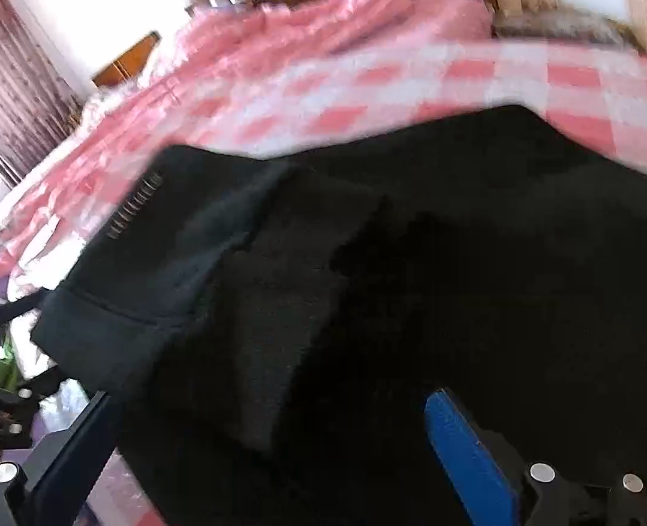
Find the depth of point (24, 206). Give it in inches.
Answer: 31 in
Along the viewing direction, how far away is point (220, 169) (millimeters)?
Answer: 240 mm
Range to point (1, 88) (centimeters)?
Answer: 278 cm
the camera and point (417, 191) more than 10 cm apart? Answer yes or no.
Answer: yes
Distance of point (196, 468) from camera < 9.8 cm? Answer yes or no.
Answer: no
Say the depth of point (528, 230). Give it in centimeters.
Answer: 16 cm
